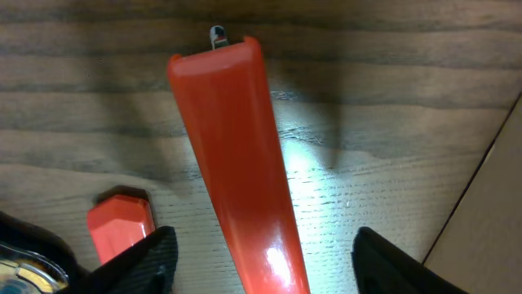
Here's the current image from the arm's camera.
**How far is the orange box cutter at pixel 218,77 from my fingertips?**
6.2 cm

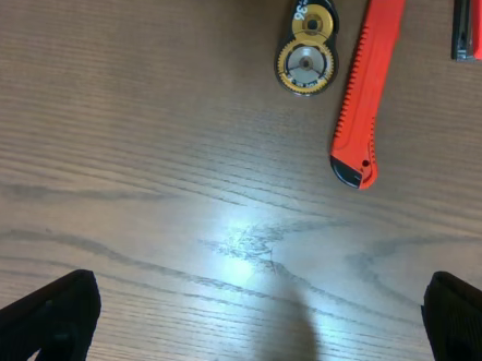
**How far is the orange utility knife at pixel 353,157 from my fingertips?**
18.7 cm

